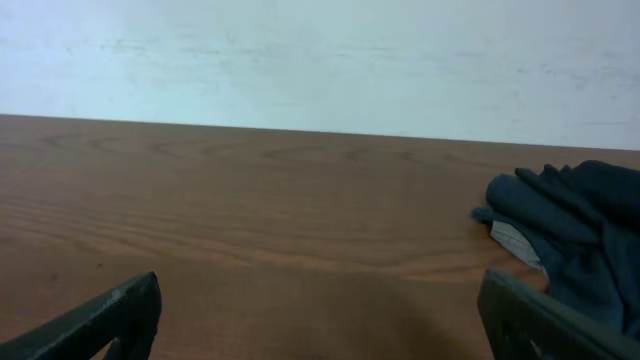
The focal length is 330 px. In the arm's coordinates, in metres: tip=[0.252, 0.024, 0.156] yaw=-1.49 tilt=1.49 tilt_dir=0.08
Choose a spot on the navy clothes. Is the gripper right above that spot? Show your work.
Navy clothes: pixel (570, 225)
Going straight down, the gripper lands: below the image
Offset right in the image ≈ 0.247 m
Offset up in the image ≈ 0.189 m
Image right, in the arm's axes = (cos(yaw), sin(yaw)) = (cos(-1.49), sin(-1.49)) = (0.081, -0.997)
Image up, in the arm's axes = (-sin(yaw), cos(yaw)) = (0.997, 0.081)
Move = offset right × image right + offset up × image up = 0.247 × (0.081, -0.997) + 0.189 × (0.997, 0.081) = (0.208, -0.231) m
Goal = tip + move = (0.252, 0.024) + (0.208, -0.231) = (0.460, -0.207) m
Distance to move = √(0.208² + (-0.231)²) = 0.311 m
Lined up (within 0.02 m)? 0.311 ≥ 0.02, so no
